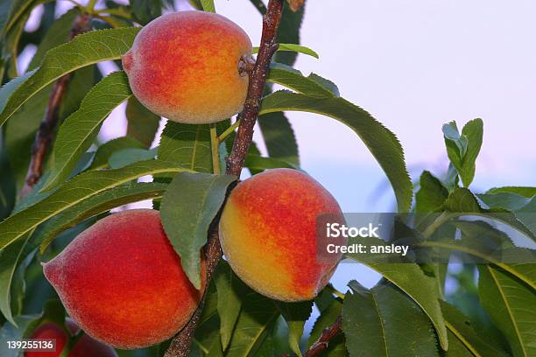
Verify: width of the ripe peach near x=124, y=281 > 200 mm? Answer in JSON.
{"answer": false}
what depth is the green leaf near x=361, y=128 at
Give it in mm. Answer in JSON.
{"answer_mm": 600}
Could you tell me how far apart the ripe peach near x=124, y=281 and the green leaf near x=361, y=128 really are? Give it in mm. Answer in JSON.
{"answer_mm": 151}
